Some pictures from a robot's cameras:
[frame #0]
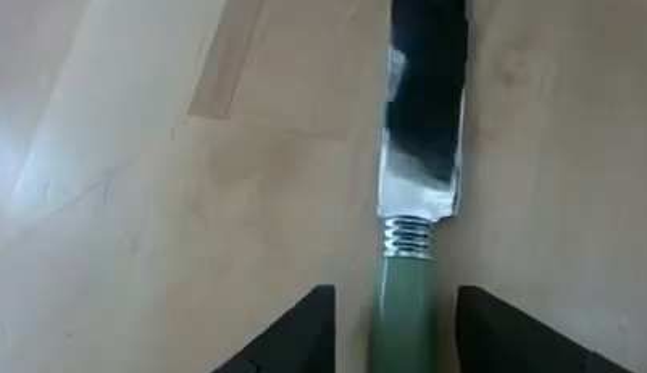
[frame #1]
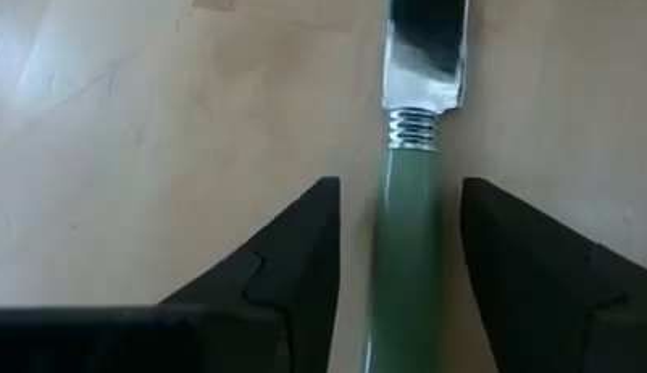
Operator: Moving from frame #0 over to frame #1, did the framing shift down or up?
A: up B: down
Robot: B: down
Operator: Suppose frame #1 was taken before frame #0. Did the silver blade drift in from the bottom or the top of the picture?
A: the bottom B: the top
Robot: B: the top
